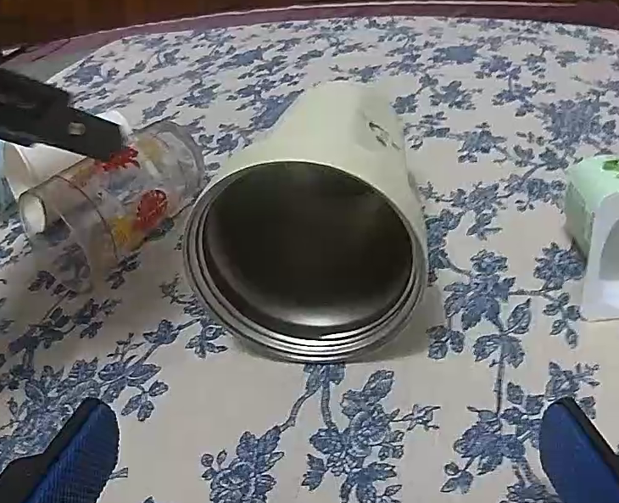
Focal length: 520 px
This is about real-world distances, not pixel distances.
| line length the spot at pixel (x=60, y=483) to the spot at pixel (x=246, y=305) | 138 mm |
| depth at the spot at pixel (x=119, y=284) | 277 mm |
| cream steel-lined mug visible | yes |
